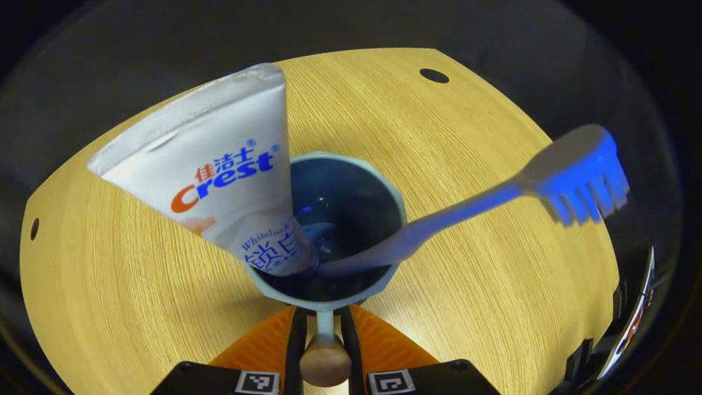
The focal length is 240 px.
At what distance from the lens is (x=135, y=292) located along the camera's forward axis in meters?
0.171

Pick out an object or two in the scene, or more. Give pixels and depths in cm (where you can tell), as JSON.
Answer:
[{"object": "toothbrush", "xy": [561, 178]}, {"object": "wooden table", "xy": [145, 298], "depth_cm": 17.1}, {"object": "wooden knob", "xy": [325, 363], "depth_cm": 7.3}, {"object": "white toothpaste tube", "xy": [211, 168]}, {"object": "pale blue cup", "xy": [360, 198]}]

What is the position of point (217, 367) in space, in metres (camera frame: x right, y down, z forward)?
(-0.048, 0.072, 0.055)

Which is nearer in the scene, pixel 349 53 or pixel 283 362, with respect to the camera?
pixel 283 362

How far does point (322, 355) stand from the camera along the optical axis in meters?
0.076

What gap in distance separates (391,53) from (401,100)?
0.210 meters

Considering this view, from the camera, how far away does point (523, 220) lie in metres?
0.265

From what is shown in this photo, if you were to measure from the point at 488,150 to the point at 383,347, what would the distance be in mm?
341

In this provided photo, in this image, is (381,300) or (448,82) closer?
(381,300)

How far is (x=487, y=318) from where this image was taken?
0.200 metres

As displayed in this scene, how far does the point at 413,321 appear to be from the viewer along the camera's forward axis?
0.640 feet

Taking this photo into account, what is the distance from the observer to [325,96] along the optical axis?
32.6 cm

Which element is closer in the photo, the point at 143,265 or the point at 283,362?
the point at 283,362

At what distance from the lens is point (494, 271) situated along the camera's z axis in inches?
8.98

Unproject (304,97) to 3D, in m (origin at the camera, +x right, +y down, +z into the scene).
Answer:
(-0.065, -0.173, 0.321)

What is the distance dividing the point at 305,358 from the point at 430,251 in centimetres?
18.7

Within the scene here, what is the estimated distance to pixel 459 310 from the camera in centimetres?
20.4

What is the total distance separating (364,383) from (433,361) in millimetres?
32
